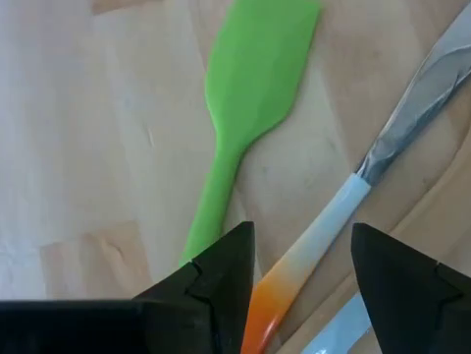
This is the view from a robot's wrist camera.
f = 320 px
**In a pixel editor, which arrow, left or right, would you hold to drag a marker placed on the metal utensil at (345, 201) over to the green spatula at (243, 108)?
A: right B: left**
B

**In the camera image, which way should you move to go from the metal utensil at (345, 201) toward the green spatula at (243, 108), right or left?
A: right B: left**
B

